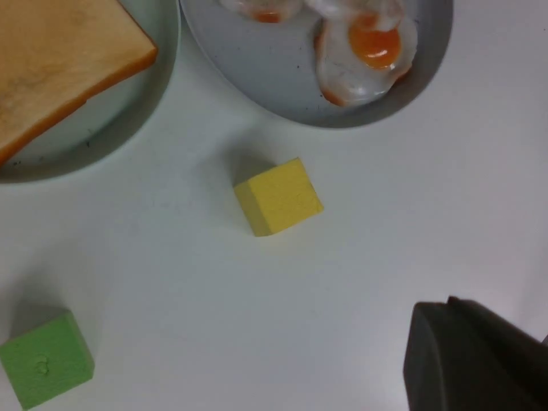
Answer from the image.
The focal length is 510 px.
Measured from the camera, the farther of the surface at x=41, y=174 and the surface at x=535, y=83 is the surface at x=535, y=83.
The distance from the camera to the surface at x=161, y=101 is 30cm.
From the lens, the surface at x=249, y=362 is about 31cm away.
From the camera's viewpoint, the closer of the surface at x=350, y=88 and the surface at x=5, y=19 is the surface at x=5, y=19.
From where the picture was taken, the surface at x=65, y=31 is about 27cm away.
